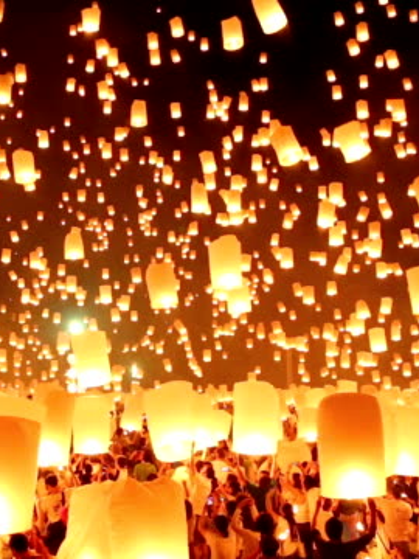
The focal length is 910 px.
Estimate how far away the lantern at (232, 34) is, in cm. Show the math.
Edges: (230, 17), (234, 51)
Physical size ≈ 37.9 cm
Size in the image = √((234 - 230)² + (51 - 17)²) = 34 px
Distance from the camera = focal length × physical size / size in the image = 910 × 37.9 / 34 = 1014.4 cm
